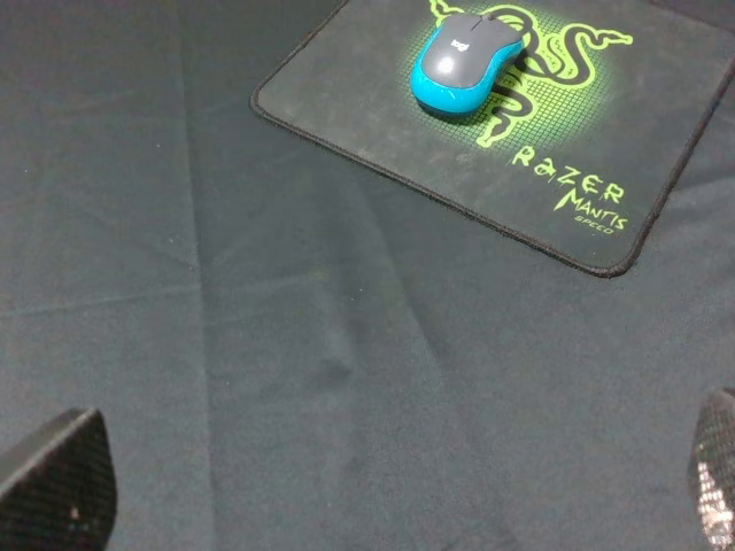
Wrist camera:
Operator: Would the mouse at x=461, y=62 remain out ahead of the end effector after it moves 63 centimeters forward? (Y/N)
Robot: N
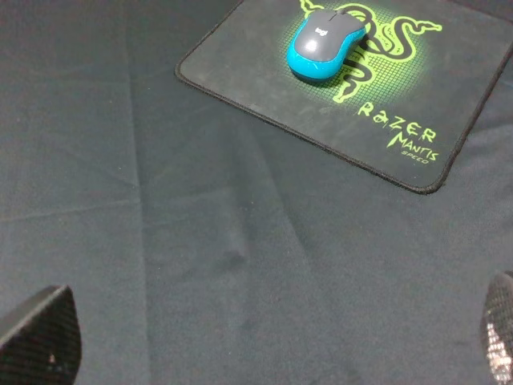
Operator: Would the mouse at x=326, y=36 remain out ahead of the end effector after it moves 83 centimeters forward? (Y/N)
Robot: N
